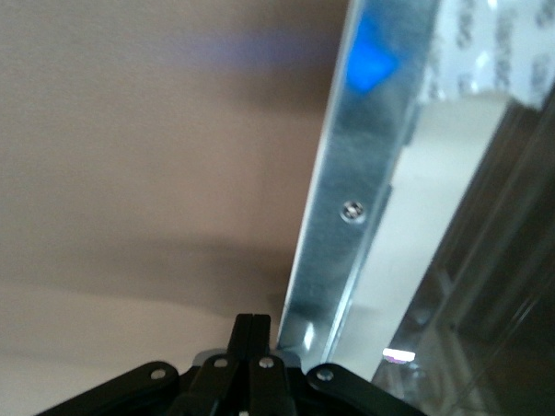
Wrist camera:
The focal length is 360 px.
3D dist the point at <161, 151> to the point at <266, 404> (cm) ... 9.3
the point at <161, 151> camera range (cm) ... 13.1
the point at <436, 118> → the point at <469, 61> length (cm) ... 1.7
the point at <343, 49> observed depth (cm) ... 7.9
